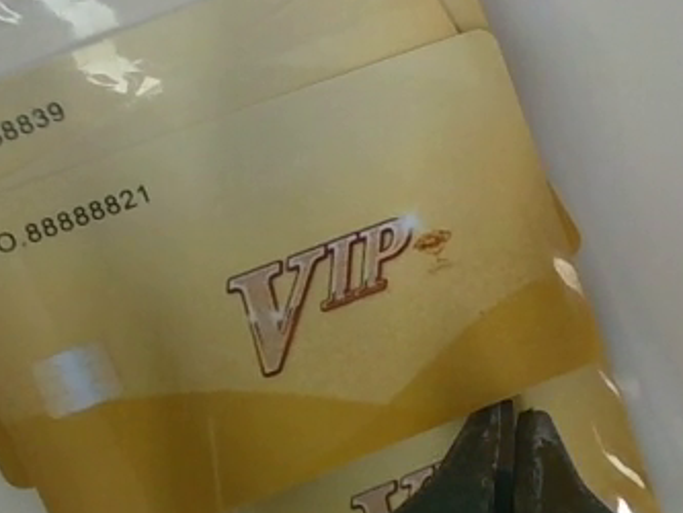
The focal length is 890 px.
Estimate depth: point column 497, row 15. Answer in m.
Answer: approximately 0.150 m
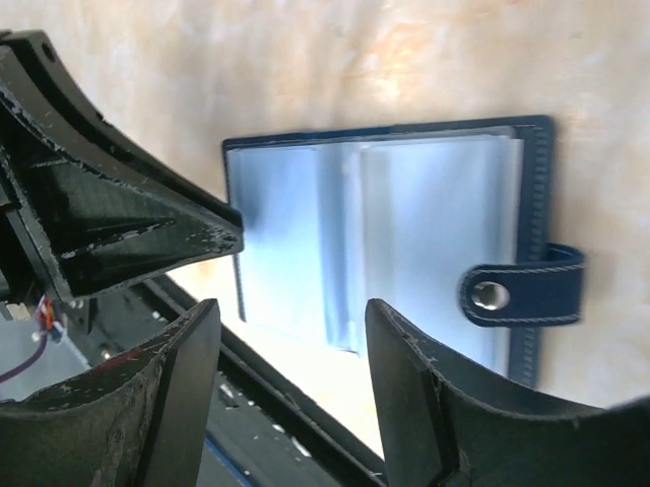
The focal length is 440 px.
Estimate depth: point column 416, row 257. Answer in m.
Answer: approximately 0.173 m
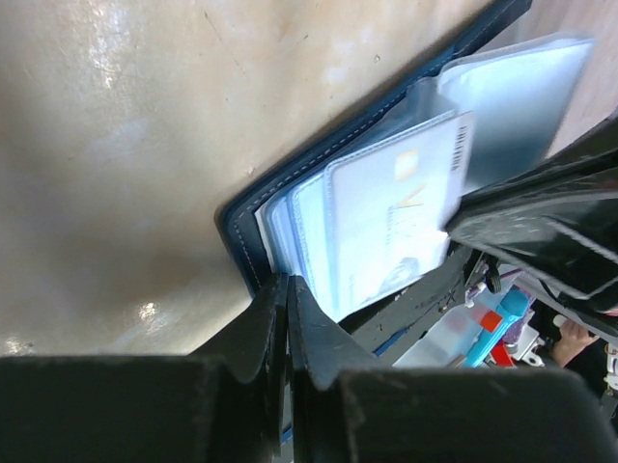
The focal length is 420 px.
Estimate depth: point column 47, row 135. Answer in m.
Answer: approximately 0.069 m
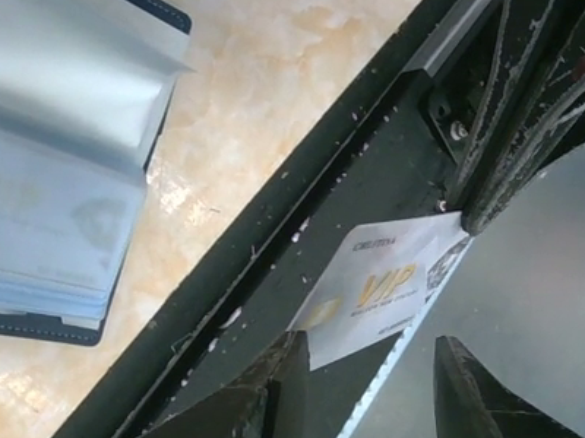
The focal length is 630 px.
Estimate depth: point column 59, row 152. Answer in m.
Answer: approximately 0.267 m
